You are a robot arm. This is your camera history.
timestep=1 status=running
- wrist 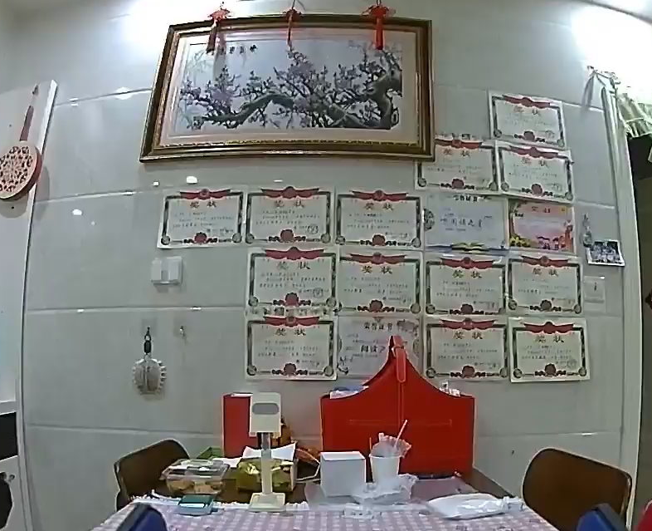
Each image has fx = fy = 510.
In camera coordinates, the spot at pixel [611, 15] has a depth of 1.81 m.
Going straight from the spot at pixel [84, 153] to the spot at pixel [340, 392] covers 1.26 m.
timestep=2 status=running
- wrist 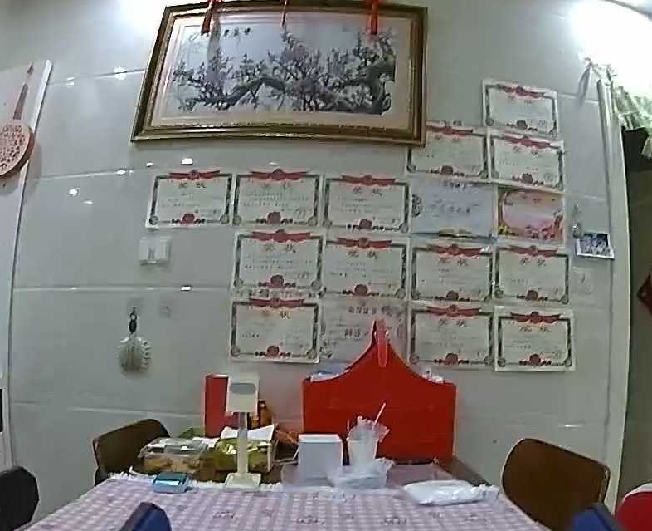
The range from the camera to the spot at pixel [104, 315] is 1.58 m.
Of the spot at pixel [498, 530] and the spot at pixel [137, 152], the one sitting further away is the spot at pixel [137, 152].
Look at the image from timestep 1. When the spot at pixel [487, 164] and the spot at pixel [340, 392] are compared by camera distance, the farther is the spot at pixel [487, 164].
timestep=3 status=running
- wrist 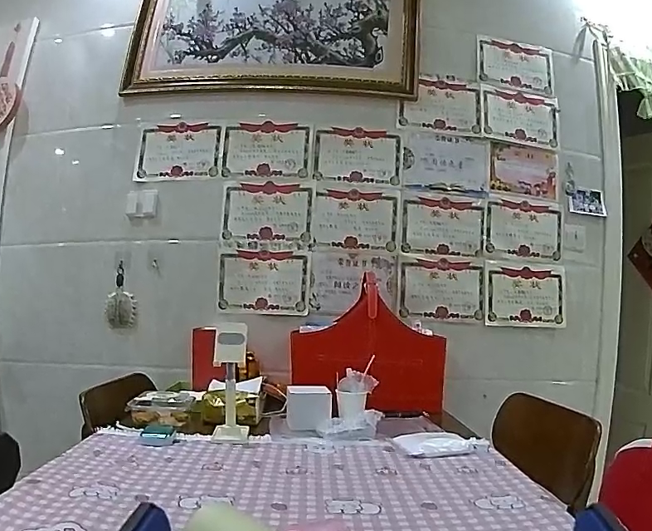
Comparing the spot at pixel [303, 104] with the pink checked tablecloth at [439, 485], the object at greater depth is the spot at pixel [303, 104].
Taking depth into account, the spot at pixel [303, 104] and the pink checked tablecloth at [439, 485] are 1.26 m apart.
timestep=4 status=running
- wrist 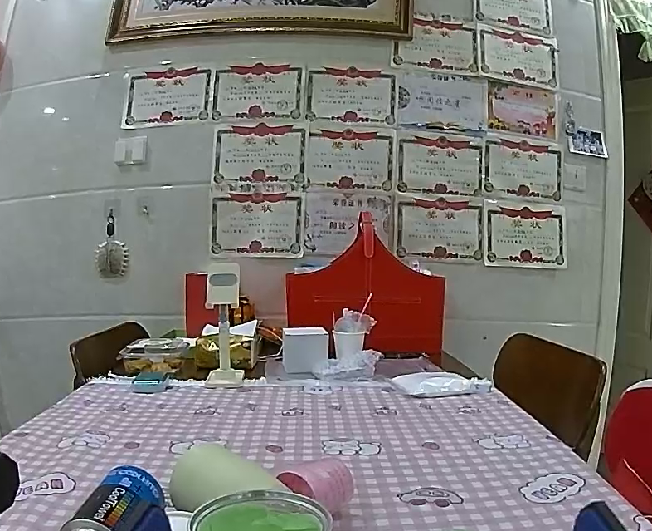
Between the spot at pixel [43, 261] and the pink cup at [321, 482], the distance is 1.43 m.
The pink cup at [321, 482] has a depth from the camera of 0.45 m.
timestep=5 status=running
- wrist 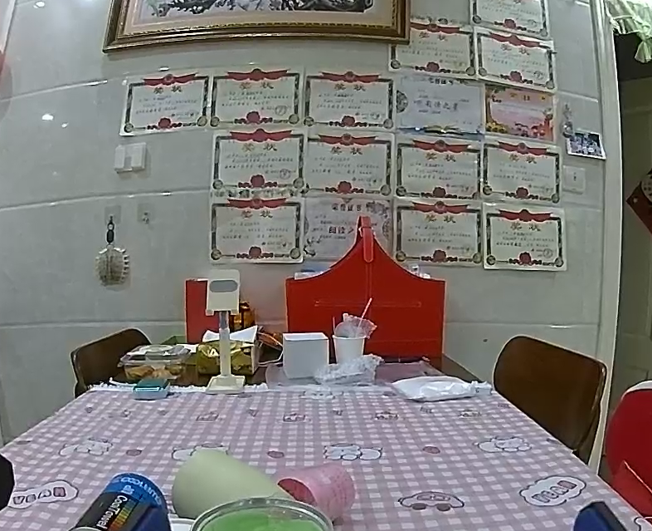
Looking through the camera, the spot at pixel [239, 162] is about 1.53 m away.
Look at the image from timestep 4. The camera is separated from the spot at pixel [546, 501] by 0.48 m.
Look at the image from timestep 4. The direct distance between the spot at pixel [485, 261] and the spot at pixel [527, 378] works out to 0.54 m.
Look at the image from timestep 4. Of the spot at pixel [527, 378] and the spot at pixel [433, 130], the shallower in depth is the spot at pixel [527, 378].
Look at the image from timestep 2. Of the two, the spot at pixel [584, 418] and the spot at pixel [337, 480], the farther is the spot at pixel [584, 418].
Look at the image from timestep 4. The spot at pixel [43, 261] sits 1.52 m from the camera.
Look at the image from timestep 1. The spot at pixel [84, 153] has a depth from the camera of 1.71 m.
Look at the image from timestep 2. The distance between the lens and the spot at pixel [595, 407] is 1.52 m.
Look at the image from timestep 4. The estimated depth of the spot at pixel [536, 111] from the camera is 1.54 m.
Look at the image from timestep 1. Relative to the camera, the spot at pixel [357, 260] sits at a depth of 1.61 m.
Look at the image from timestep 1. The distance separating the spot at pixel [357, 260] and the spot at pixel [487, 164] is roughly 0.56 m.
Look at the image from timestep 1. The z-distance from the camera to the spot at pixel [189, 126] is 1.70 m.
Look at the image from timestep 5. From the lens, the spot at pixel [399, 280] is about 1.33 m away.
